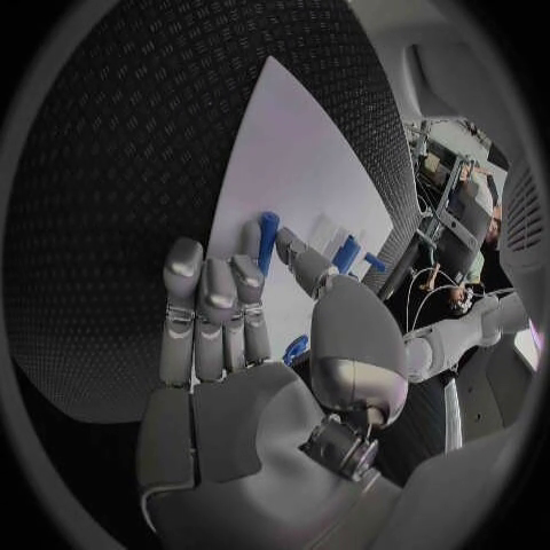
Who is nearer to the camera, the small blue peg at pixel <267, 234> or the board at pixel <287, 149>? board
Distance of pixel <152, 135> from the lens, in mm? 61
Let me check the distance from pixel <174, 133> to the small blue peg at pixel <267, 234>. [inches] 3.6
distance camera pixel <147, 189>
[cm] 7.5
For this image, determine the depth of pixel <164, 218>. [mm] 91
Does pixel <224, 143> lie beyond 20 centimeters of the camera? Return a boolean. false
